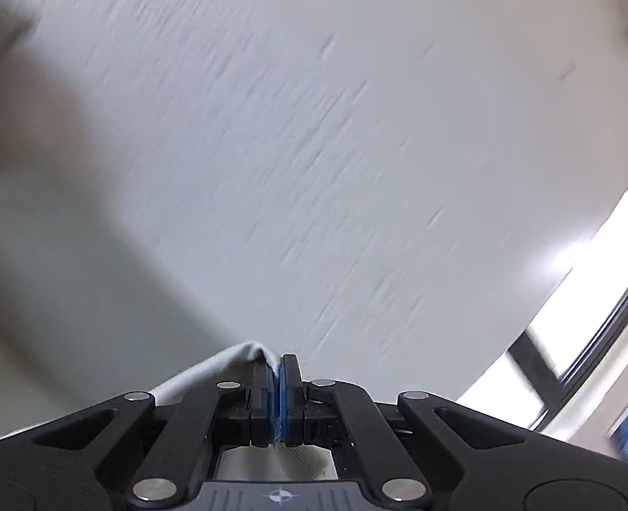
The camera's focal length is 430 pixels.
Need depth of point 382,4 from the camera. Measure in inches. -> 33.7
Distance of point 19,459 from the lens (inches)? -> 2.2
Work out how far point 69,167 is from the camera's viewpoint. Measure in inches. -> 30.7
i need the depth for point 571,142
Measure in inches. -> 38.9
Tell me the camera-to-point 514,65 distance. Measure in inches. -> 36.6
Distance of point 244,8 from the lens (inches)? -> 31.7
